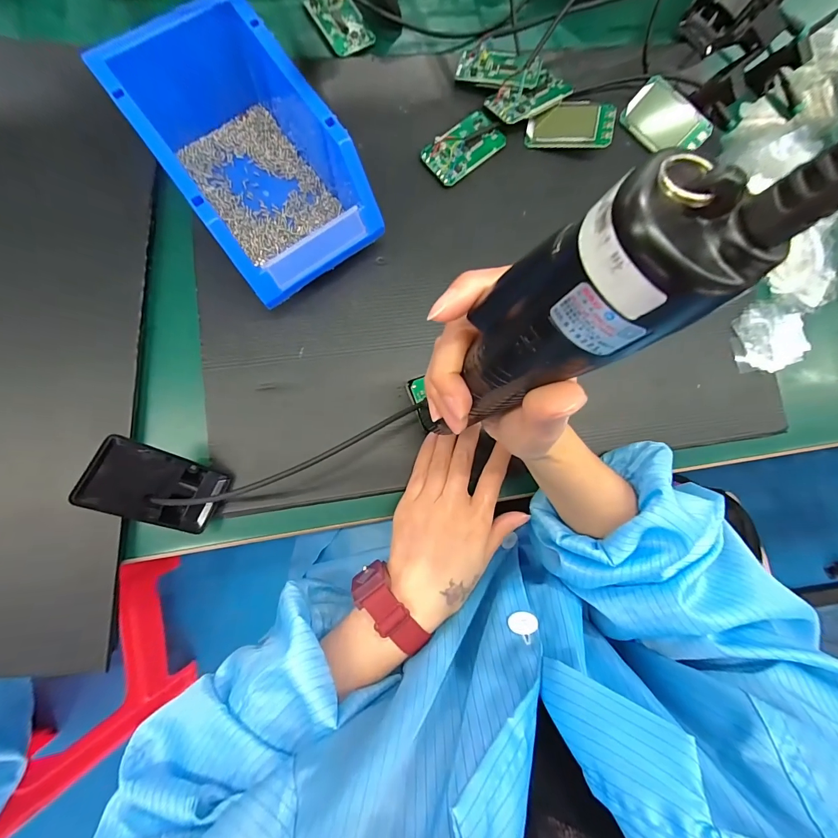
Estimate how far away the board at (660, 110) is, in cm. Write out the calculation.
Edge pixels: (637, 92), (695, 150)
Physical size ≈ 7.8 cm
Size in the image = sqrt((695 - 637)^2 + (150 - 92)^2) = 82 px
Focal length ≈ 370 px
Depth = focal length * physical size / size in the image = 370 * 7.8 / 82 = 35.2 cm
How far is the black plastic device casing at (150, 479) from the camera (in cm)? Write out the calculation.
Edge pixels: (87, 465), (215, 511)
Physical size ≈ 9.7 cm
Size in the image = sqrt((215 - 87)^2 + (511 - 465)^2) = 136 px
Depth = focal length * physical size / size in the image = 370 * 9.7 / 136 = 26.4 cm
